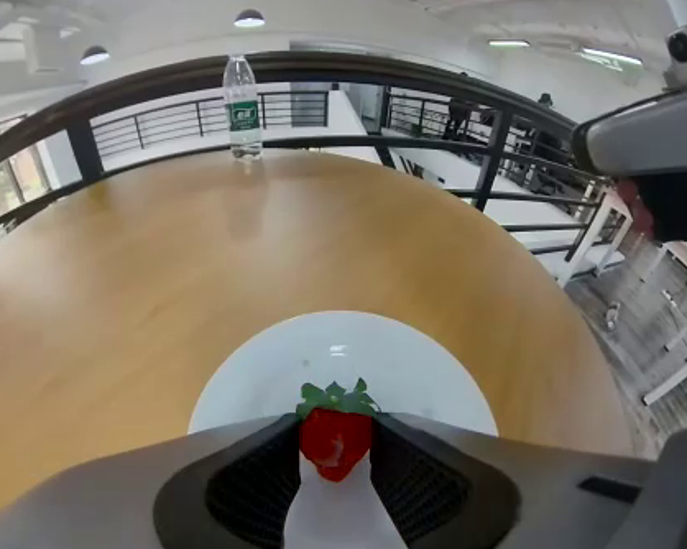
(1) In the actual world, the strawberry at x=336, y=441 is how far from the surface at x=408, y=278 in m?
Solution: 0.149
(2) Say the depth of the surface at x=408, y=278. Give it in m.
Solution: 0.208
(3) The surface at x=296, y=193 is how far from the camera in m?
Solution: 0.339
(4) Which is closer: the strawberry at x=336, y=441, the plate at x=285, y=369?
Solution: strawberry
